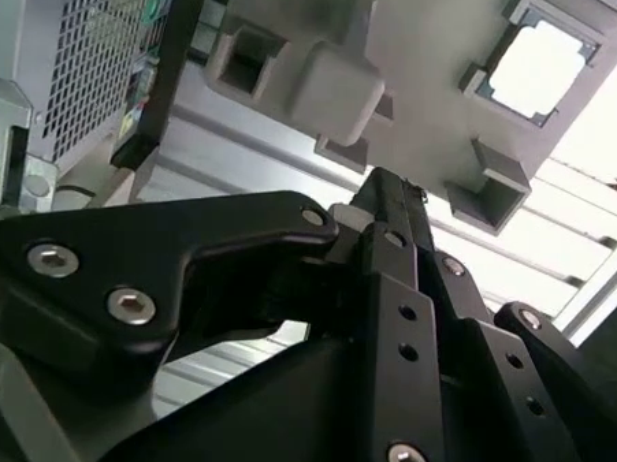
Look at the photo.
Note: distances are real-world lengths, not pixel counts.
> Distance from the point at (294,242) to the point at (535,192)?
29.8 centimeters.
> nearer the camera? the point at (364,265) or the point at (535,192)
The point at (364,265).
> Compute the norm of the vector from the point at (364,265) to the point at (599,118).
28.9 centimeters.
